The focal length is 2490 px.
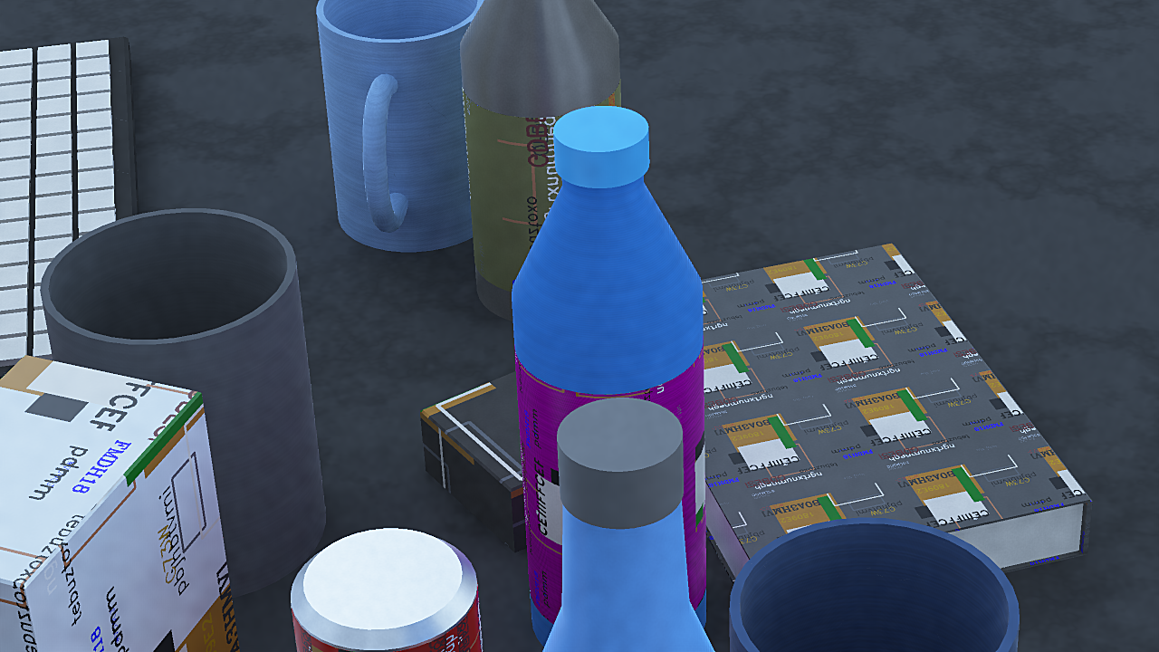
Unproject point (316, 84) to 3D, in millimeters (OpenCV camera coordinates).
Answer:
(-131, -120, 1242)

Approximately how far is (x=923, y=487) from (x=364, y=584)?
27.7cm

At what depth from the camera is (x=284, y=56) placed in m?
1.269

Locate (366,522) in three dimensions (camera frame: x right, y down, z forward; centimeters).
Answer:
(-8.1, 7.4, 94.5)

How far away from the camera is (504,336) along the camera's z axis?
1.047m

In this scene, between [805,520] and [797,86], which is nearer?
[805,520]

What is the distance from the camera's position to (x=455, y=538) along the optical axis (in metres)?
0.935

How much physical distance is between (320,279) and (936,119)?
1.017ft

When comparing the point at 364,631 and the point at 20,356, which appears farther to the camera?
the point at 20,356

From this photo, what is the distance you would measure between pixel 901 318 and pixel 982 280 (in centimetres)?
8.3

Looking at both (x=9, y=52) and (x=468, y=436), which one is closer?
(x=468, y=436)

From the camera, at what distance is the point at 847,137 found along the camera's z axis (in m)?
1.178

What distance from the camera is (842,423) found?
94.3 centimetres

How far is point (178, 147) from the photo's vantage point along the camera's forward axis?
3.917 ft

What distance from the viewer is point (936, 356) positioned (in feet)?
3.208

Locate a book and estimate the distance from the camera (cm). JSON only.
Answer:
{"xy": [867, 417], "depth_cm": 94.5}

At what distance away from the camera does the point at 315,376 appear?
1028 mm

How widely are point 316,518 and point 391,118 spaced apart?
0.213 meters
